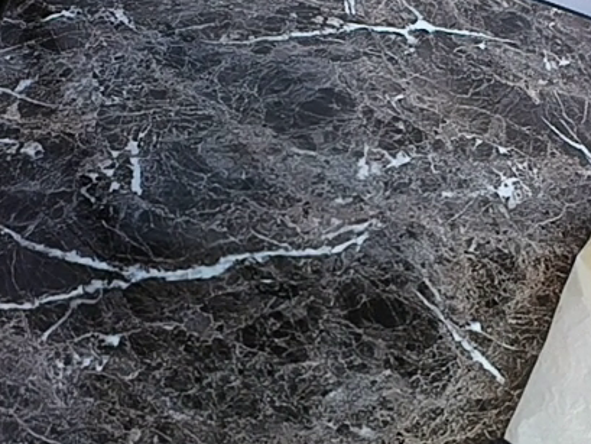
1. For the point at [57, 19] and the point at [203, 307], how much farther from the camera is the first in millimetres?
roughly 58 mm
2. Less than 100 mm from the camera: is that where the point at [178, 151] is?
no
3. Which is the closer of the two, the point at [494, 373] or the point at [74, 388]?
the point at [74, 388]
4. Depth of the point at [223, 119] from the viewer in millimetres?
roughly 322 mm
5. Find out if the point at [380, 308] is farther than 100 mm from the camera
yes
